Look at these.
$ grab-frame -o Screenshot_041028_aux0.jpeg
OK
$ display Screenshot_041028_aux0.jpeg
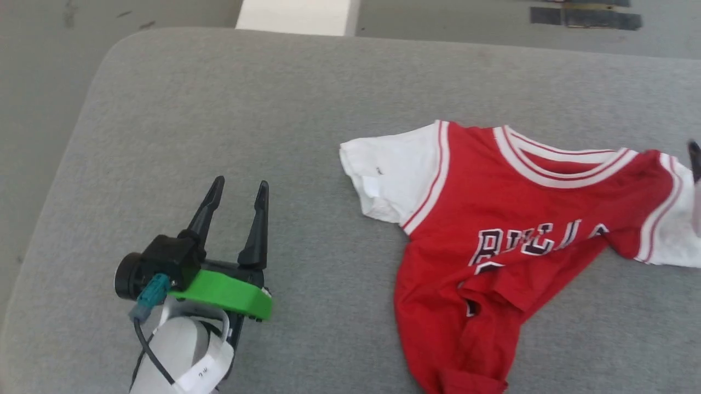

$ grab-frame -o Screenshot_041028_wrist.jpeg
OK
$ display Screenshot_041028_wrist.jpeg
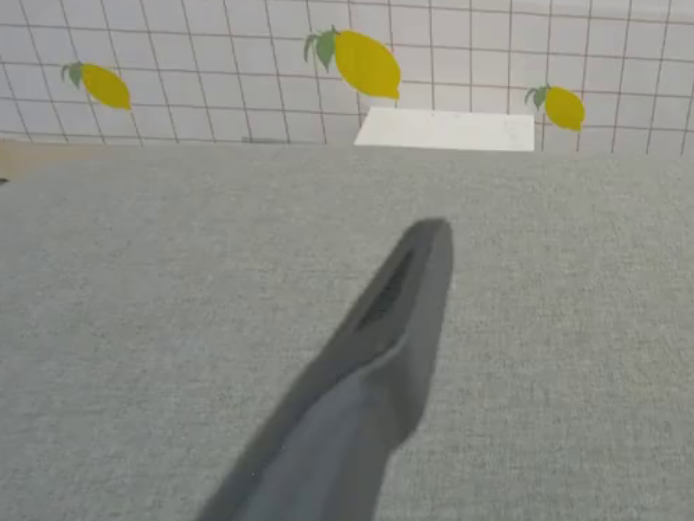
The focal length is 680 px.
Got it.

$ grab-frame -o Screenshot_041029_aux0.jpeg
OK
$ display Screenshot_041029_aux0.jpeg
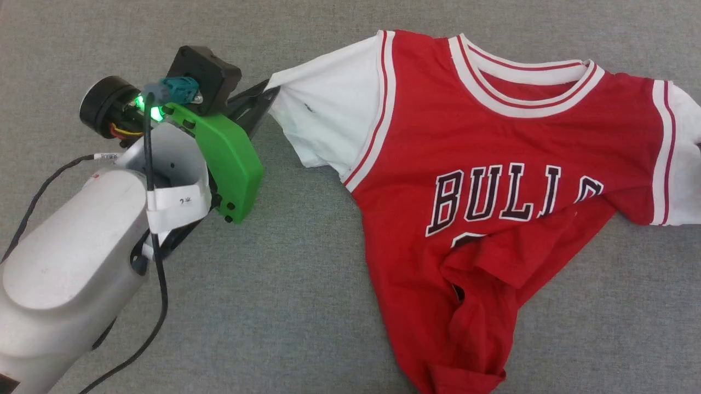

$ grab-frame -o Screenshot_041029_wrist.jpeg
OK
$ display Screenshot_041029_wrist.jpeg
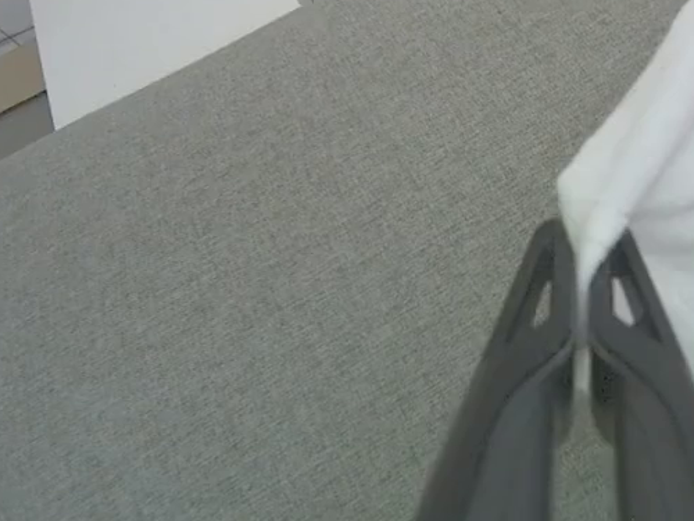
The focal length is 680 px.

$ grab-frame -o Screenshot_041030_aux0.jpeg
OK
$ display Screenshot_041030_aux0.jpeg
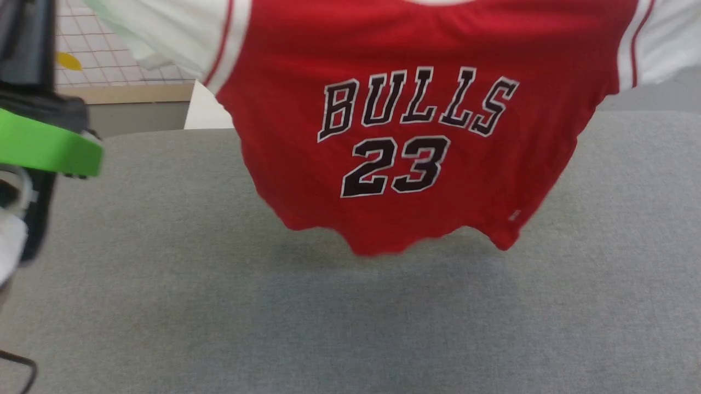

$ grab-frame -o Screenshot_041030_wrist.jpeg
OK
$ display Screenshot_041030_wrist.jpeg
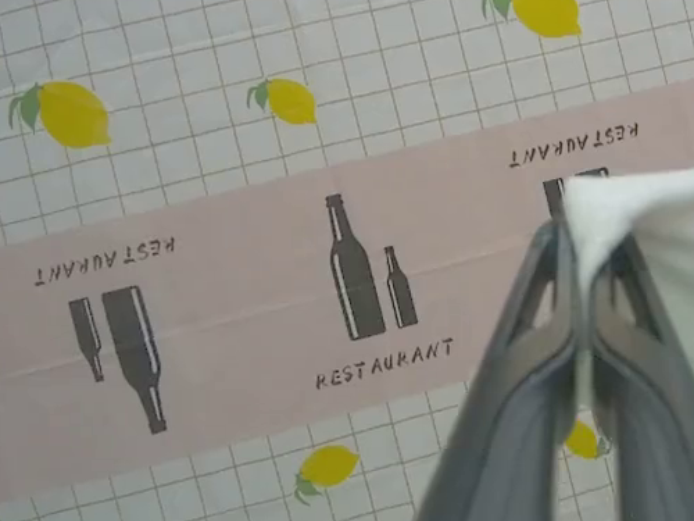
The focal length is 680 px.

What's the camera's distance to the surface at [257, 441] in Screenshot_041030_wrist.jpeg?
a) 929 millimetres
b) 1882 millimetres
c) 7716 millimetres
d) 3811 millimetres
a
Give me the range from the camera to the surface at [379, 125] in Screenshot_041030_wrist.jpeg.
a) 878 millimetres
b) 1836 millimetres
a
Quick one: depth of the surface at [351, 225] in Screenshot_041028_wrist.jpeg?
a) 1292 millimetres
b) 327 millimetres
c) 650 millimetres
b
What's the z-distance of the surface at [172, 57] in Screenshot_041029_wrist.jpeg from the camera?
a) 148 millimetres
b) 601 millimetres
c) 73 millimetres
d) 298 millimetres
b
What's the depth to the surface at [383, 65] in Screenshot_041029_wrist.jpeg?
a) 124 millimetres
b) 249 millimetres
b
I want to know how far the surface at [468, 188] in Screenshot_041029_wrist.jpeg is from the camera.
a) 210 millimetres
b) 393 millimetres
a
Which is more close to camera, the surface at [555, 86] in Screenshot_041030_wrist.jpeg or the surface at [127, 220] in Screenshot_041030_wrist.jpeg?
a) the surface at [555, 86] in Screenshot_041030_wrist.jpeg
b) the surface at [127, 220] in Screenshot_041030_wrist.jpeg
a
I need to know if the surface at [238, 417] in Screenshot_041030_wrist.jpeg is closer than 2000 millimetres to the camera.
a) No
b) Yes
b
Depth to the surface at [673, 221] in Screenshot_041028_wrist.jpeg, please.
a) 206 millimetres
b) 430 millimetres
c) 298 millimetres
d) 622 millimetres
c
